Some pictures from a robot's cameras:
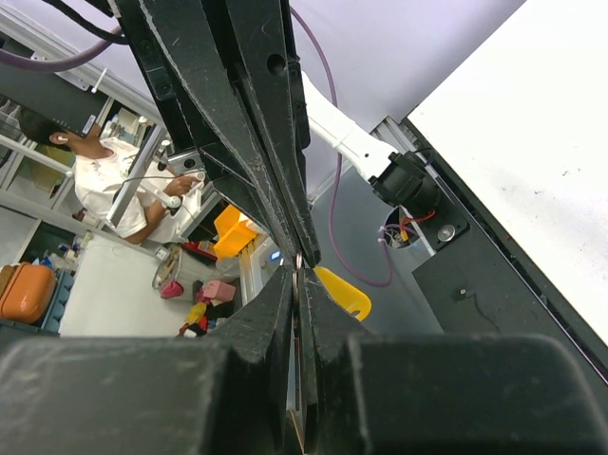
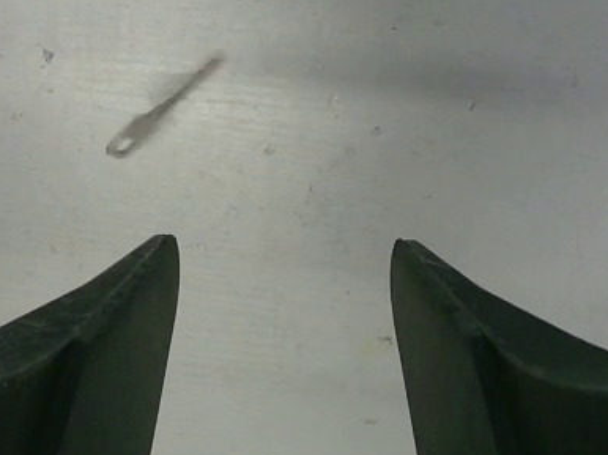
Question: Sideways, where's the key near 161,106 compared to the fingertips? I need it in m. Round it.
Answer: left by 0.05

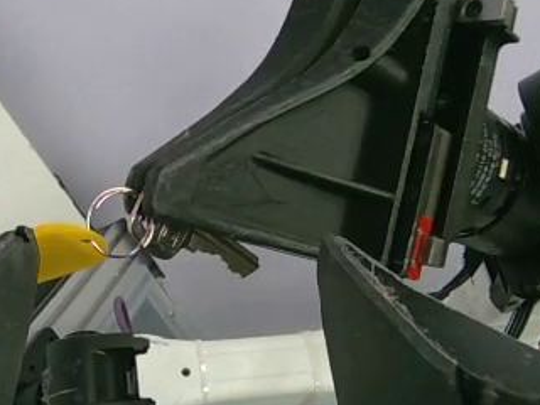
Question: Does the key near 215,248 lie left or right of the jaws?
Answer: right

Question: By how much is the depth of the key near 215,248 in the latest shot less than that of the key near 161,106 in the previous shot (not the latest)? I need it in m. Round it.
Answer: 0.06

